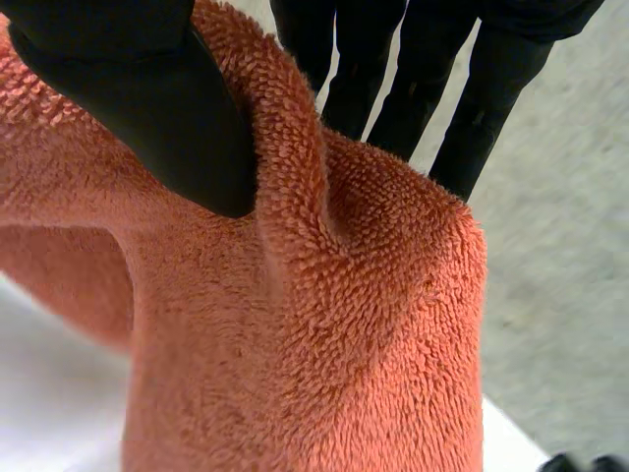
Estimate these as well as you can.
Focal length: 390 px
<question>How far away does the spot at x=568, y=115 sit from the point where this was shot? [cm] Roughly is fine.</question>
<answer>52</answer>
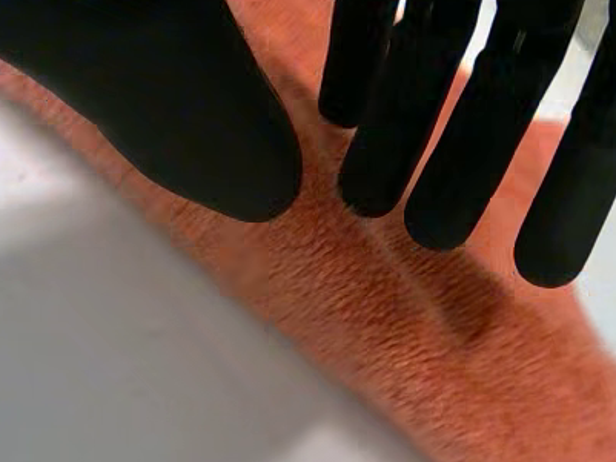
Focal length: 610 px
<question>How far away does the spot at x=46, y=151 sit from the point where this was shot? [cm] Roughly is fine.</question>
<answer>15</answer>
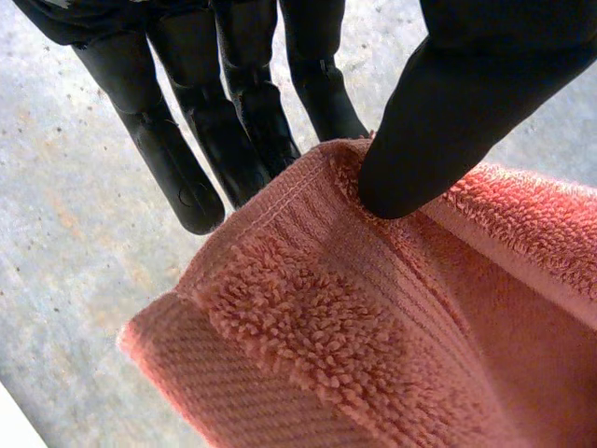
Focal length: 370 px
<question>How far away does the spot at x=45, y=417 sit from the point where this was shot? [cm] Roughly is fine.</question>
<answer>61</answer>
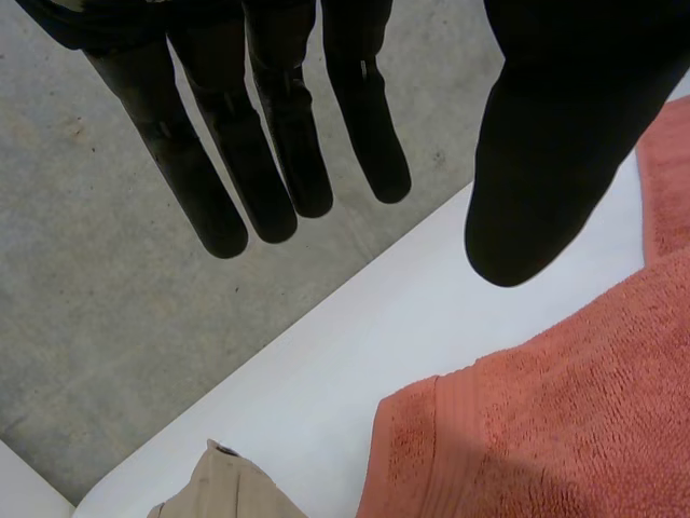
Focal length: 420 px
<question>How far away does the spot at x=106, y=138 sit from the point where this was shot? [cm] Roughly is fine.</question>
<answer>58</answer>
